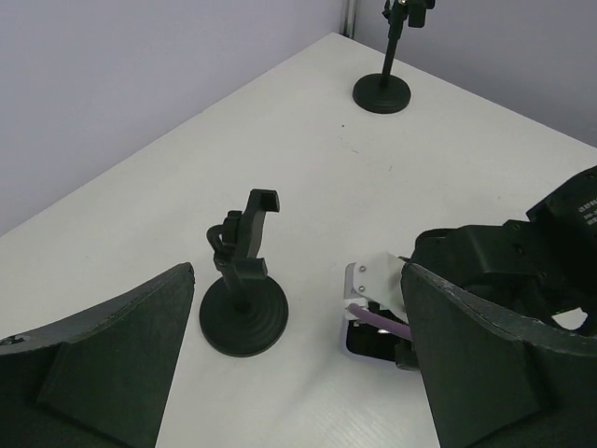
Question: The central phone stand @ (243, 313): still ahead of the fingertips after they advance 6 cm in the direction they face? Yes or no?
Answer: yes

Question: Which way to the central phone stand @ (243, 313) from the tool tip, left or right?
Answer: left

